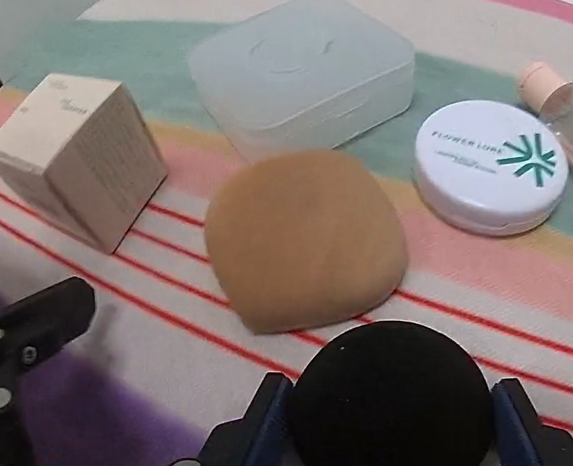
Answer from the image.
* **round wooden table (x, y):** not in view
* **the point at (197, 418) camera distance:** 12.6 cm
* **cream carton box (x, y):** (77, 158)
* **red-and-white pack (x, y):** not in the image
* **depth at the white round compact:** 13.9 cm
